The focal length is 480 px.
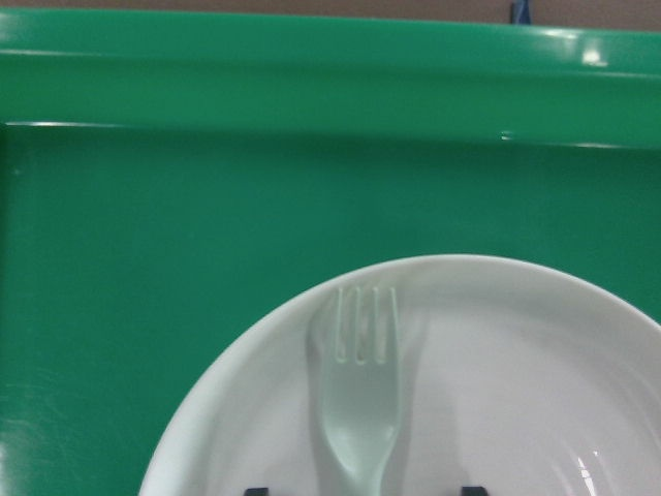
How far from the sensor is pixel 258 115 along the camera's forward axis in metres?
0.152

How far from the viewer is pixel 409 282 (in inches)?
5.79

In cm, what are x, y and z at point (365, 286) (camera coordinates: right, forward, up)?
(1.0, 14.7, -1.1)

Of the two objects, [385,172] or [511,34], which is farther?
[385,172]

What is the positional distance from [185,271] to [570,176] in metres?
0.131

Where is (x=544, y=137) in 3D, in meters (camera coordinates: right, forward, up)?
(0.070, 0.158, 0.037)

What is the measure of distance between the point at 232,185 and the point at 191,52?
0.044 m

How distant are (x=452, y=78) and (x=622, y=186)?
7.4 cm

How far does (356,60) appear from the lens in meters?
0.130

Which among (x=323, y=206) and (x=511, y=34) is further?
(x=323, y=206)

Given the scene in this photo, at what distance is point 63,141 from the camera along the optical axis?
0.159 m

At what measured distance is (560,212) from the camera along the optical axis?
0.159 meters

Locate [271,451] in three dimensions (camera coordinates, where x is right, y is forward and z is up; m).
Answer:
(-0.019, 0.149, -0.062)

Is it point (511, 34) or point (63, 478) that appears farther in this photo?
point (63, 478)

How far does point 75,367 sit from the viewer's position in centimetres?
15.5

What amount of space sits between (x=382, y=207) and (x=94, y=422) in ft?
0.383

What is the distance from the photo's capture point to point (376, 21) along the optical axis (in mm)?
130

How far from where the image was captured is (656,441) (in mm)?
146

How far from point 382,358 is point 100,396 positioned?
9.2 cm

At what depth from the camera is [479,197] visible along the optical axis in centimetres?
15.9

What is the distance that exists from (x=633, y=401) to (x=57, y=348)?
0.600 ft
